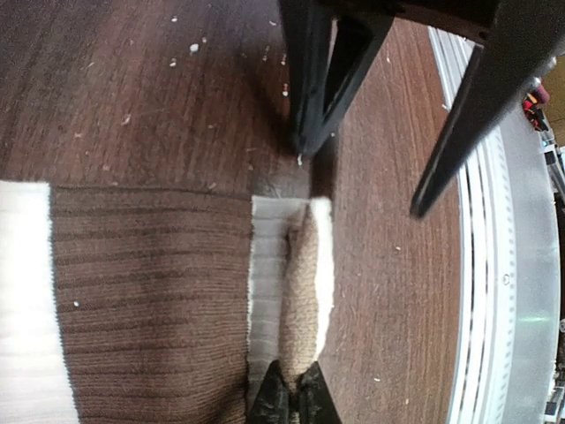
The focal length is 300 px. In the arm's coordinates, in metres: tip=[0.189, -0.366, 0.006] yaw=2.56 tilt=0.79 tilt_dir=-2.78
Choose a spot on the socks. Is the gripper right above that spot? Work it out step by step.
Socks: pixel (150, 309)
Going straight down, the gripper lands at: (285, 370)
Offset right in the image ≈ -0.046 m
Offset up in the image ≈ 0.023 m
Image right, in the arm's axes = (cos(yaw), sin(yaw)) = (cos(2.56), sin(2.56)) = (-0.836, 0.549)
Image up, in the arm's axes = (-sin(yaw), cos(yaw)) = (-0.549, -0.836)
Move = offset right · image right + offset up · image up = -0.046 · (-0.836, 0.549) + 0.023 · (-0.549, -0.836) = (0.026, -0.044) m
Goal = tip + move = (0.189, -0.366) + (0.026, -0.044) = (0.215, -0.410) m
Distance to move = √(0.026² + (-0.044)²) = 0.051 m
Lined up (within 0.02 m)? 0.051 ≥ 0.02, so no
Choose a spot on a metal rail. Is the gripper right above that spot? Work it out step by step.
Metal rail: pixel (512, 265)
Going straight down, the gripper lands at: (285, 370)
Offset right in the image ≈ 0.255 m
Offset up in the image ≈ 0.036 m
Image right, in the arm's axes = (cos(yaw), sin(yaw)) = (cos(2.56), sin(2.56)) = (-0.836, 0.549)
Image up, in the arm's axes = (-sin(yaw), cos(yaw)) = (-0.549, -0.836)
Move = offset right · image right + offset up · image up = 0.255 · (-0.836, 0.549) + 0.036 · (-0.549, -0.836) = (-0.233, 0.110) m
Goal = tip + move = (0.189, -0.366) + (-0.233, 0.110) = (-0.044, -0.256) m
Distance to move = √((-0.233)² + 0.110²) = 0.258 m
Lined up (within 0.02 m)? 0.258 ≥ 0.02, so no
